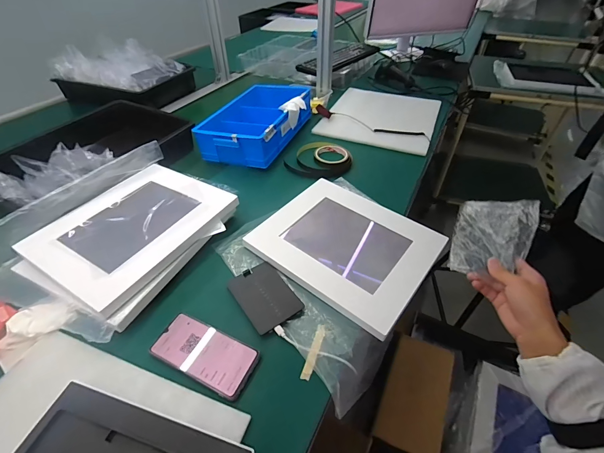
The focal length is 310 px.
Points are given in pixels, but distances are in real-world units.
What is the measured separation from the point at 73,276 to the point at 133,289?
9.6cm

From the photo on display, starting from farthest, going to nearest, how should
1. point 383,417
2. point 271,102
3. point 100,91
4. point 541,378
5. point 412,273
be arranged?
1. point 100,91
2. point 271,102
3. point 383,417
4. point 412,273
5. point 541,378

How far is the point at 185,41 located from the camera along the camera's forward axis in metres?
1.280

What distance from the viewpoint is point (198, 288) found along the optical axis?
1.734 ft

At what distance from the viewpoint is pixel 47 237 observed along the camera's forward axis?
545 mm

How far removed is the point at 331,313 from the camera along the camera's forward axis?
0.490m

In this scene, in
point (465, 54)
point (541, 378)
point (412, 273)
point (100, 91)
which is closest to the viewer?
point (541, 378)

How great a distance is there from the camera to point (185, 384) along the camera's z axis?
41.3 centimetres

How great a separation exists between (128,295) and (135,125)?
70.8 cm

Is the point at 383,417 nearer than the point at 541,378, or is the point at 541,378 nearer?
the point at 541,378

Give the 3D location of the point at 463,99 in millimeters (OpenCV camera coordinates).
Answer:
(639, -502, 1228)

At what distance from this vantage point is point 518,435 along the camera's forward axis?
2.594 ft

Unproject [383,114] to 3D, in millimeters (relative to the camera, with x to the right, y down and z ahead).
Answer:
(272, -373, 1032)

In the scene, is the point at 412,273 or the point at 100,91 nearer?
the point at 412,273

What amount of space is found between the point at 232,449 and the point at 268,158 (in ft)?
1.938

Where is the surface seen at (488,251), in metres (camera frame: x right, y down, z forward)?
(0.276, 0.037, 0.457)

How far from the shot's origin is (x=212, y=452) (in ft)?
1.123

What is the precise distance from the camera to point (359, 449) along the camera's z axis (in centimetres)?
73.4

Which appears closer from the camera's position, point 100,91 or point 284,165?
point 284,165

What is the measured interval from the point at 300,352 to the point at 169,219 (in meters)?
0.338

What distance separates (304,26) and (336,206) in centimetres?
151.2

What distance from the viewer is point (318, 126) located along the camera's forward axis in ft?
3.011

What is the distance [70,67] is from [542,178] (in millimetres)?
2151
